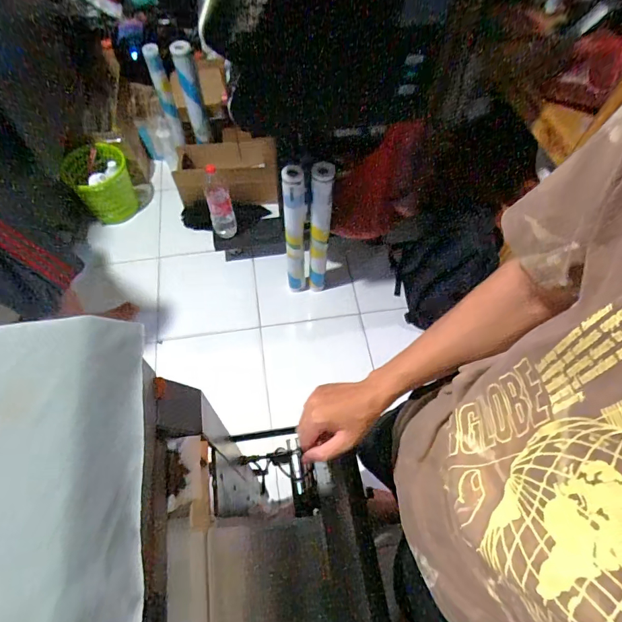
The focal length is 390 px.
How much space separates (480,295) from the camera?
46.6 cm

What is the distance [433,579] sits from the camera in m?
0.51

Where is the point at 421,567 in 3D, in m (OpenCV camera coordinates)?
(0.150, 0.350, 0.534)

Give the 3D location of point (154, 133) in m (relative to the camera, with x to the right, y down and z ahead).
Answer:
(-0.667, -0.755, 1.671)

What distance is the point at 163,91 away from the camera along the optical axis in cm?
144.3

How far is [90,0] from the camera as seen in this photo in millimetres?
1506

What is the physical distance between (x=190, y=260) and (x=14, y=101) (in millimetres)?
745

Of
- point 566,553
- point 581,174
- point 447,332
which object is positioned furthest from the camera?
point 447,332

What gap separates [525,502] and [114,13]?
2028 mm

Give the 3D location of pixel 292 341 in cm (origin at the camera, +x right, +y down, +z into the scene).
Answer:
(-7.4, 12.1, 155.0)

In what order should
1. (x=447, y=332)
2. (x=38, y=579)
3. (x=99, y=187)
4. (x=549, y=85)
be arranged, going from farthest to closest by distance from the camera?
1. (x=99, y=187)
2. (x=549, y=85)
3. (x=447, y=332)
4. (x=38, y=579)

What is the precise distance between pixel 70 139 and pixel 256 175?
0.69 metres

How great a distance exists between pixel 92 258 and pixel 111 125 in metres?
0.54

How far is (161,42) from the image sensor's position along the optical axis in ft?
5.52

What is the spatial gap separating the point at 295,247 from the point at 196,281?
51.3 cm

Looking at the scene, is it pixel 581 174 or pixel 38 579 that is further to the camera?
pixel 581 174

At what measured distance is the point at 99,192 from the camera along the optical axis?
152.9 centimetres

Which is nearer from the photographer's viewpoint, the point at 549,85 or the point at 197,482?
the point at 197,482

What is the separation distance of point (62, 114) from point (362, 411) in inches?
62.47

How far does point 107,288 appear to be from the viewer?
145.3cm

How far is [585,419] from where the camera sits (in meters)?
0.26

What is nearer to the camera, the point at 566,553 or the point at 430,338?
the point at 566,553

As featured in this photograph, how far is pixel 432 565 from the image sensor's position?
1.662 feet
